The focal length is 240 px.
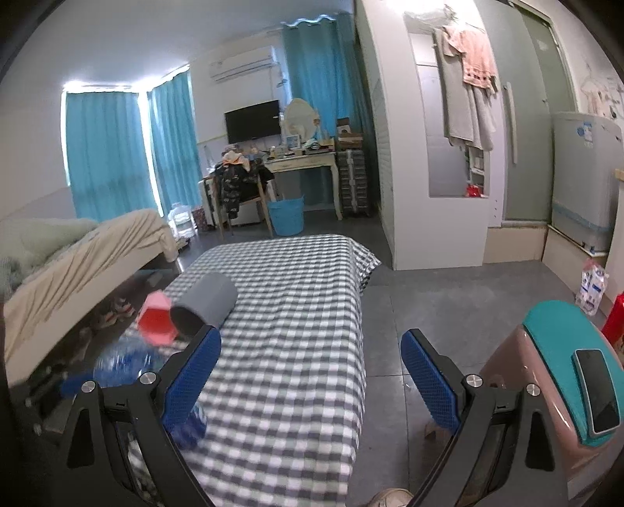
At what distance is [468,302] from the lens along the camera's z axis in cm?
99.7

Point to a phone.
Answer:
[596, 390]

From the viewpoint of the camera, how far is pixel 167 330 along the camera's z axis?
12.44 inches

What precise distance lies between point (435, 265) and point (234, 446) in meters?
1.43

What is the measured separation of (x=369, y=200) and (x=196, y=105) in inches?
103.63

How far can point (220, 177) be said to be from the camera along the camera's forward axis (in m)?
1.78

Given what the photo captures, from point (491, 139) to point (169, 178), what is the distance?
390.2 centimetres

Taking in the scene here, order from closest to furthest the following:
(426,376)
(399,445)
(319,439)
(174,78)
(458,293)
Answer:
(426,376), (319,439), (399,445), (458,293), (174,78)

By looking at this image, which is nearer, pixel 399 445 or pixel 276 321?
pixel 276 321

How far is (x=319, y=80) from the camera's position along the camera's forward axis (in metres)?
2.16

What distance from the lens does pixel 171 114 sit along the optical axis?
8.661 feet

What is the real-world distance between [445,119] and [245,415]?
139.3 cm

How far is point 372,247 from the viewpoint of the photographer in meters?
1.74

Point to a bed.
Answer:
[77, 249]

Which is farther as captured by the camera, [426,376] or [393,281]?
[393,281]

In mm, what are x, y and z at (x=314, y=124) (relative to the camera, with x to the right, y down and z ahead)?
(28, -1529, 2363)

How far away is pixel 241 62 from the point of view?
206.8cm

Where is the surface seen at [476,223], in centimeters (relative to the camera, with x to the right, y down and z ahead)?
(96.1, -22.9, 115.8)

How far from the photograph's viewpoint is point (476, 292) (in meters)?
1.05
